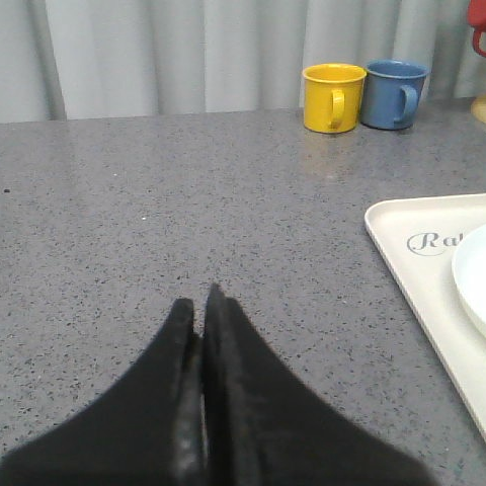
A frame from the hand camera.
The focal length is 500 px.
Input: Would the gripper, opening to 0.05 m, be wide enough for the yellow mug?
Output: No.
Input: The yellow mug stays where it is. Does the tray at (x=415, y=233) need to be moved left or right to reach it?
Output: Left.
